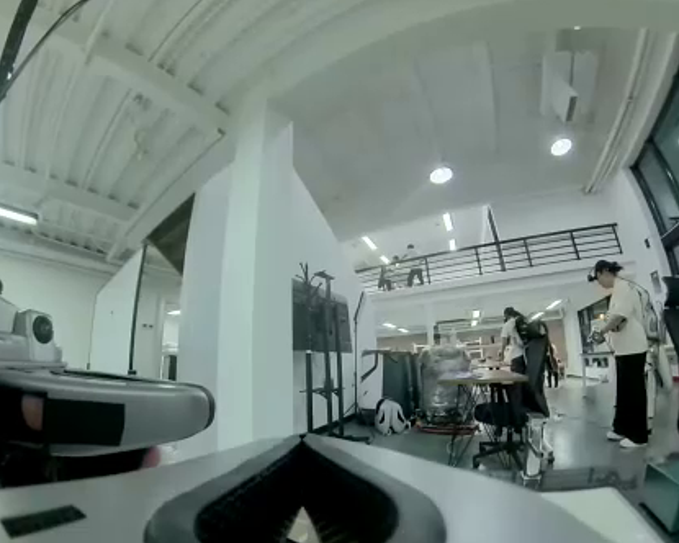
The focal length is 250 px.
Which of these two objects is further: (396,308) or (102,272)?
(396,308)

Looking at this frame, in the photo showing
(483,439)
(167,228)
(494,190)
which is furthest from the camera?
(494,190)

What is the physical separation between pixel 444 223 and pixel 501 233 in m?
1.691

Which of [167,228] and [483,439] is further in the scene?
[167,228]

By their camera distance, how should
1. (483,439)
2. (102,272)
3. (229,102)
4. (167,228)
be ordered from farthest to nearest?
(102,272)
(167,228)
(483,439)
(229,102)

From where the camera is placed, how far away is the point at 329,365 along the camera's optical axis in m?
2.201

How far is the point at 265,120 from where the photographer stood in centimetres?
119.2

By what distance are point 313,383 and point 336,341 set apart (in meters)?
0.488

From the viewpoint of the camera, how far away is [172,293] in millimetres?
3656

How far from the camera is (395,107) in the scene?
454.5 cm

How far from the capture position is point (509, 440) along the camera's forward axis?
61.32 inches

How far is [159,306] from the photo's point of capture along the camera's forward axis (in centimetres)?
350.7

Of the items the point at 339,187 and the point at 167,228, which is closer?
the point at 167,228

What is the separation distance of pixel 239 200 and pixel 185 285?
3.043 feet

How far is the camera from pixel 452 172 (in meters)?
5.533

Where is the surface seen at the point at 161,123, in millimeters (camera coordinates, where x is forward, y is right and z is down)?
(1480, -1291, -1180)

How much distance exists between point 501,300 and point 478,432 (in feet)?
14.375

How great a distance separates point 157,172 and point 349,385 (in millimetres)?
3182

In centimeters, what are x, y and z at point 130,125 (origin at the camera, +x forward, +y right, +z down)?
(138.9, -153.3, -119.7)

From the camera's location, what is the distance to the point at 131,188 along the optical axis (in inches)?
77.43

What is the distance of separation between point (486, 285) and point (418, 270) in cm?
184.2

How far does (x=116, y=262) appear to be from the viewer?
2823 mm

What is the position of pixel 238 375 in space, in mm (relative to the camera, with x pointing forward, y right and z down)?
(811, -374, 382)
